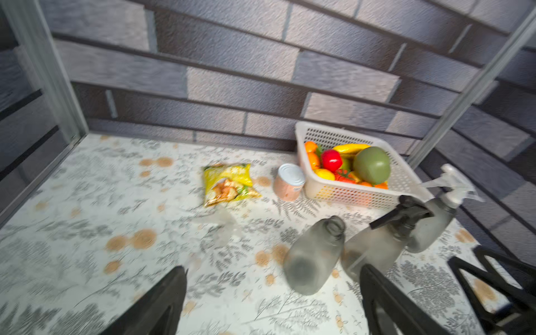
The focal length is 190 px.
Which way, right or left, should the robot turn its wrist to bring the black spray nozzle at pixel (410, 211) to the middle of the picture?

right

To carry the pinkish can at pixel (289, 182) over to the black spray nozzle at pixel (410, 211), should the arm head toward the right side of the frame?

yes

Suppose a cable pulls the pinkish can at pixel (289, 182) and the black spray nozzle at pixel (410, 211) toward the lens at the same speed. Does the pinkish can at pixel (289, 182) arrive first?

no

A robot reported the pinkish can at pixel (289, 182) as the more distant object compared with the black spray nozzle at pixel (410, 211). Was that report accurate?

yes

